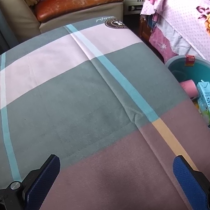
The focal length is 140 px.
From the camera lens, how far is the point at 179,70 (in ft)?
1.173

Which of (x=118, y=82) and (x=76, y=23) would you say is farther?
(x=76, y=23)

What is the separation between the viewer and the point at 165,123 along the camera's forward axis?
0.177 metres

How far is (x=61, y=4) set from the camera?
0.750 m

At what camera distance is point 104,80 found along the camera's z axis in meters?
0.224

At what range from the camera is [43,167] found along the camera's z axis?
0.086 metres

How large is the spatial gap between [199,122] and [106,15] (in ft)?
3.382

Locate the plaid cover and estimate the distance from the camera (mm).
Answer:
(73, 106), 203 mm

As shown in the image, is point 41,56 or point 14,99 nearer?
point 14,99

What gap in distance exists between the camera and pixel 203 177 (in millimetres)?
66

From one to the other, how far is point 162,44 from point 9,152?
745 millimetres

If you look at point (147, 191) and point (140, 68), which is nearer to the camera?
point (147, 191)

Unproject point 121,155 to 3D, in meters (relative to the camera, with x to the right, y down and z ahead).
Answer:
(0.020, 0.061, 0.160)

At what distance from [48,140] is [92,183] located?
8.2 cm

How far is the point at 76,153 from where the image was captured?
166 mm

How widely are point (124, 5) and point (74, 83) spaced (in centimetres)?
128.4

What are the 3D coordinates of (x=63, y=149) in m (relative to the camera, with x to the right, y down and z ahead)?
(-0.054, 0.056, 0.170)

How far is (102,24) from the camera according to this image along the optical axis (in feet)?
1.098
